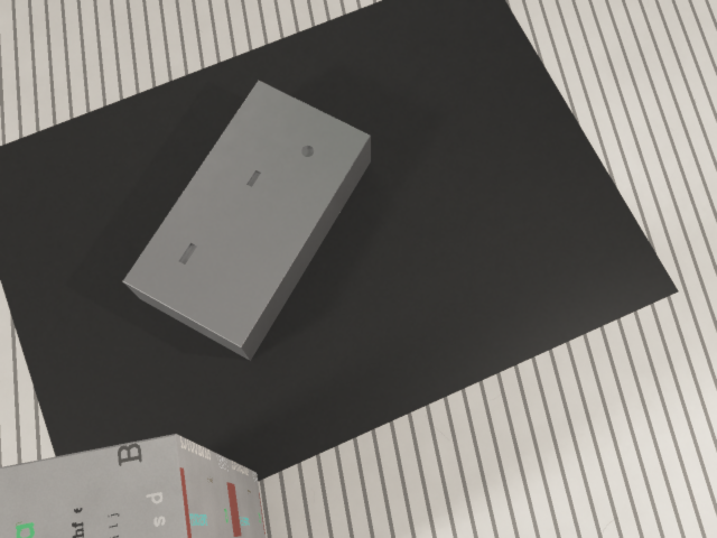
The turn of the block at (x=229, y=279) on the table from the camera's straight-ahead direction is 31°.
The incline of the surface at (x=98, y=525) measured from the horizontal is 0°.
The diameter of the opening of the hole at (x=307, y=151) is 0.4 in.
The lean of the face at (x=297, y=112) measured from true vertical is 90°.
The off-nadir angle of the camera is 18°.
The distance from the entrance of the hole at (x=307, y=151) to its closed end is 0.2 in.
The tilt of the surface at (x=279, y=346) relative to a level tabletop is 0°.
